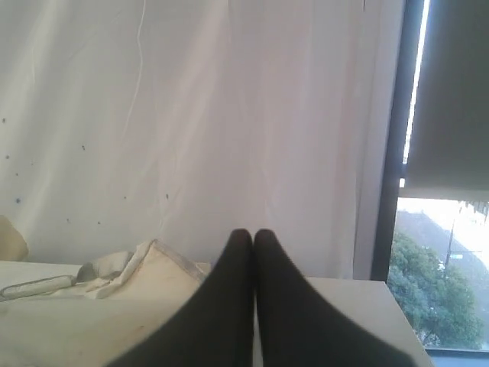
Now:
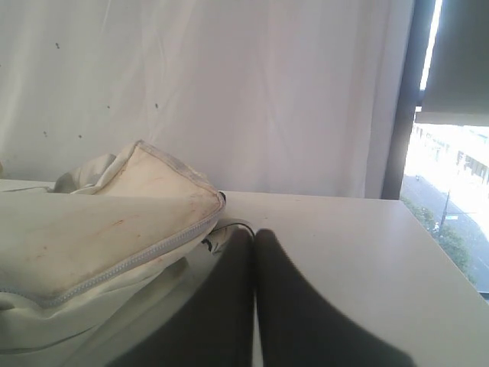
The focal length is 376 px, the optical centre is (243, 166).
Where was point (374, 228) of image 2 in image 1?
[359, 313]
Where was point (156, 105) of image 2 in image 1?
[166, 196]
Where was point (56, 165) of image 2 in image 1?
[77, 247]
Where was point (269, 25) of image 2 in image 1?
[265, 134]
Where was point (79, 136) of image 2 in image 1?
[98, 223]
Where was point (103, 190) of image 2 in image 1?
[123, 287]
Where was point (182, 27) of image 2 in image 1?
[191, 135]
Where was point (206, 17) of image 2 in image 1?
[212, 127]
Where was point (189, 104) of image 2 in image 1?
[195, 196]
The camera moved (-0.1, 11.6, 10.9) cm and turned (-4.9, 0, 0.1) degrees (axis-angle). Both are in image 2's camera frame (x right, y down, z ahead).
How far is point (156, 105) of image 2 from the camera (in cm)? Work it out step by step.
In image 1: (166, 196)
Lens distortion: small
With the camera's turn undone = (166, 196) rotated by (4.9, 0, -0.1) degrees = (166, 164)
Parallax in y = 164 - 105 = 59 px
Pixels from centre = 164 - 166 = -2 px
Depth = (focal length * move down - pixels from centre * move ahead) / parallax = (376 * 11.6 - (-2) * 10.9) / 59 = (4361.6 - (-21.8)) / 59 = 4383.4 / 59 = 74.3 cm
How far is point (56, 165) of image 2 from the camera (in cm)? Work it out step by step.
In image 1: (77, 247)
Lens distortion: small
With the camera's turn undone = (77, 247) rotated by (4.9, 0, -0.1) degrees = (80, 214)
Parallax in y = 214 - 165 = 49 px
Pixels from centre = 214 - 166 = 48 px
Depth = (focal length * move down - pixels from centre * move ahead) / parallax = (376 * 11.6 - 48 * 10.9) / 49 = (4361.6 - 523.2) / 49 = 3838.4 / 49 = 78.3 cm
